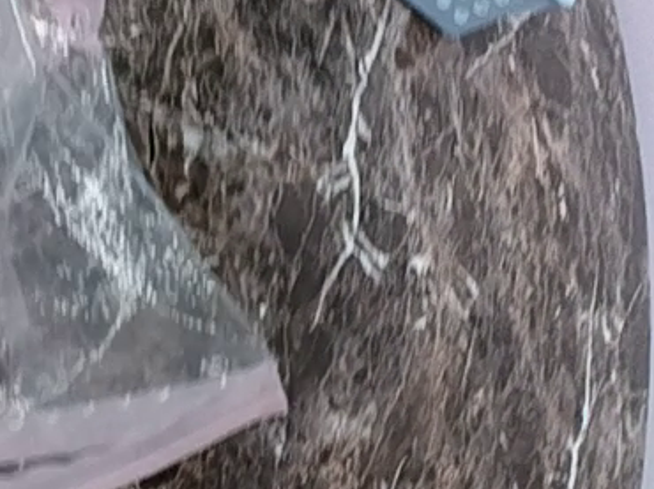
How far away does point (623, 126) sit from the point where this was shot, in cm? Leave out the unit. 51.6
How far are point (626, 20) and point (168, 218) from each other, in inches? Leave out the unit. 23.1
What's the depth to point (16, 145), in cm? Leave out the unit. 19.5
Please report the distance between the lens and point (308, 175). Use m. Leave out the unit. 0.275
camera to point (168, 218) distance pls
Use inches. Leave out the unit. 9.0
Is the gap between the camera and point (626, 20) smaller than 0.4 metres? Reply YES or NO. NO
